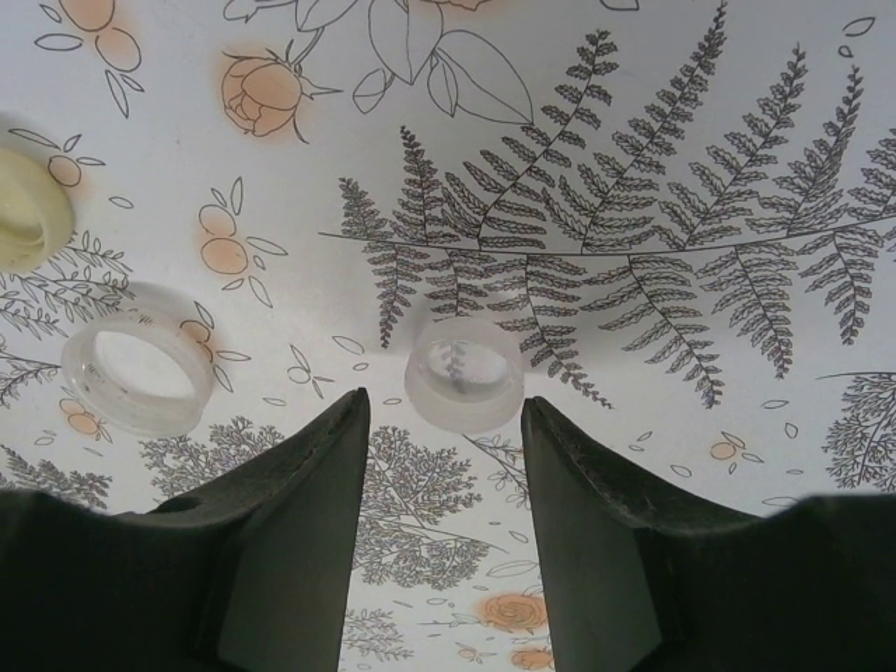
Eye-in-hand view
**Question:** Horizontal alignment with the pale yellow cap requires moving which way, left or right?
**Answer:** left

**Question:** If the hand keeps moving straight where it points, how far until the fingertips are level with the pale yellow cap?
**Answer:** 35 millimetres

